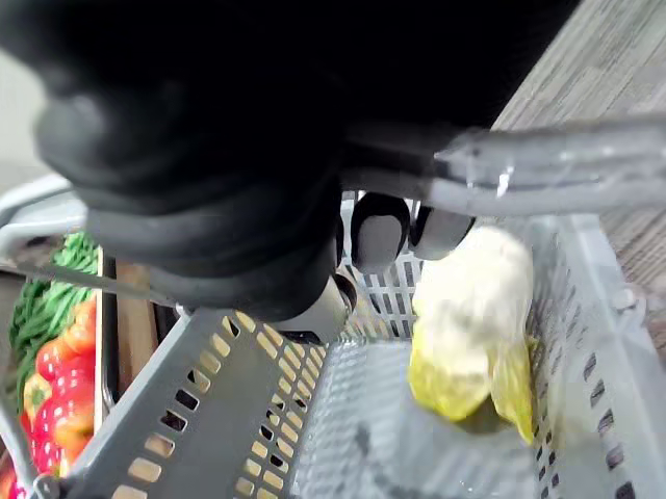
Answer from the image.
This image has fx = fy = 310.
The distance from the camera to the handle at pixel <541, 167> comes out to 0.055m.
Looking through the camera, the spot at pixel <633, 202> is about 0.052m away.
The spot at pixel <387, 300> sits 0.345m from the camera.
